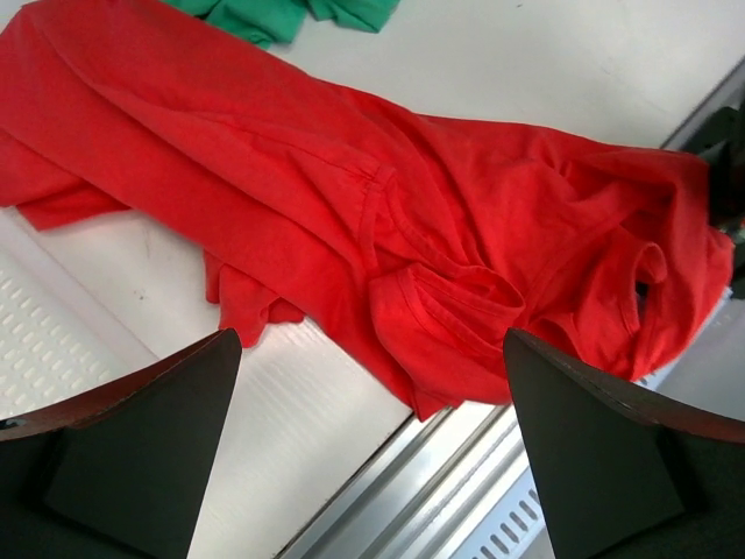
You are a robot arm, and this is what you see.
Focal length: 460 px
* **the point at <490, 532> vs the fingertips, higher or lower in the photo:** lower
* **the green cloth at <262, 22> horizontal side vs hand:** left
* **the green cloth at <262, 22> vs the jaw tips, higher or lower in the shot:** higher
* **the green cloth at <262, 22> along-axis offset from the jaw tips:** 30.6 centimeters
